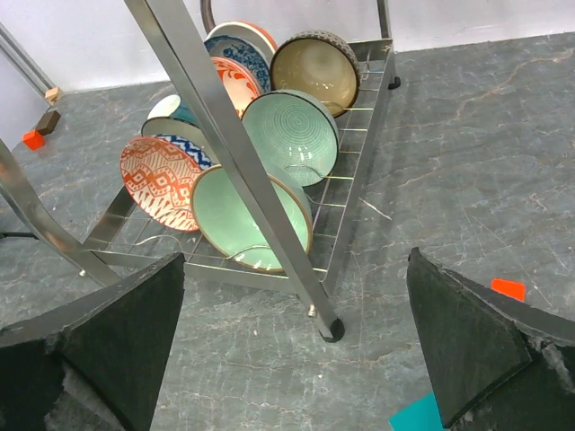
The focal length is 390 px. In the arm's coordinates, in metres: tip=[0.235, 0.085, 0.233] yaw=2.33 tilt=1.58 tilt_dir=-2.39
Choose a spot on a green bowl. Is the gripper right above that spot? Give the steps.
Green bowl: at (230, 231)
Going straight down, the gripper lands at: (371, 405)
Error right in the image ~ -0.113 m
Error up in the image ~ 0.154 m
Image right, in the arm's axes = (cos(yaw), sin(yaw)) = (cos(2.33), sin(2.33)) = (-0.688, 0.725)
Image up, in the arm's axes = (-sin(yaw), cos(yaw)) = (-0.725, -0.688)
Move = error right * image right + error up * image up = -0.113 * (-0.688, 0.725) + 0.154 * (-0.725, -0.688) = (-0.034, -0.188) m
New position = tip + move = (0.235, 0.085) + (-0.034, -0.188) = (0.201, -0.103) m
Length of the move = sqrt((-0.034)**2 + (-0.188)**2) = 0.191 m
Lined up (within 0.02 m)? 0.191 >= 0.02, so no
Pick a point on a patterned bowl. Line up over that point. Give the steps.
Patterned bowl: at (288, 123)
Going straight down, the gripper lands at: (371, 405)
Error right in the image ~ -0.046 m
Error up in the image ~ 0.267 m
Image right, in the arm's axes = (cos(yaw), sin(yaw)) = (cos(2.33), sin(2.33)) = (-0.688, 0.725)
Image up, in the arm's axes = (-sin(yaw), cos(yaw)) = (-0.725, -0.688)
Move = error right * image right + error up * image up = -0.046 * (-0.688, 0.725) + 0.267 * (-0.725, -0.688) = (-0.162, -0.217) m
New position = tip + move = (0.235, 0.085) + (-0.162, -0.217) = (0.073, -0.132) m
Length of the move = sqrt((-0.162)**2 + (-0.217)**2) = 0.271 m
Lined up before moving (within 0.02 m)? 0.271 >= 0.02, so no
